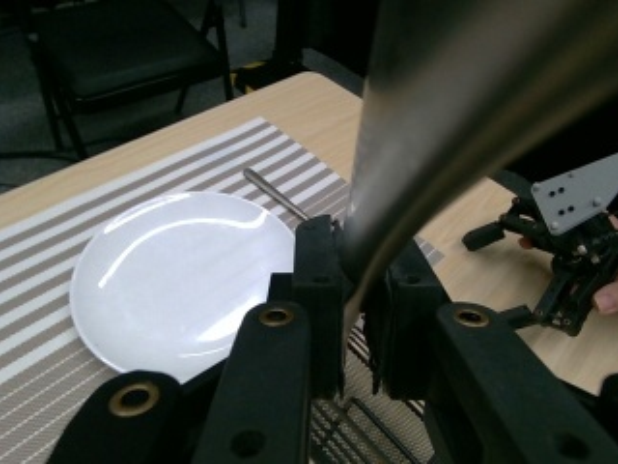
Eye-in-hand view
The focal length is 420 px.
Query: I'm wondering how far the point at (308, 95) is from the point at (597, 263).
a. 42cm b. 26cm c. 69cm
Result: a
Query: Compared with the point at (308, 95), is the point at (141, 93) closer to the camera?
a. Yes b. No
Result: b
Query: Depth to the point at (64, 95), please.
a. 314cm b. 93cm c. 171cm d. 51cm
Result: b
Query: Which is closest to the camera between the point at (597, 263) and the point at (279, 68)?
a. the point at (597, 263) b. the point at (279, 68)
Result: a
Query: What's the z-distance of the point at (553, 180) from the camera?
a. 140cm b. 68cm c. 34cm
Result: c
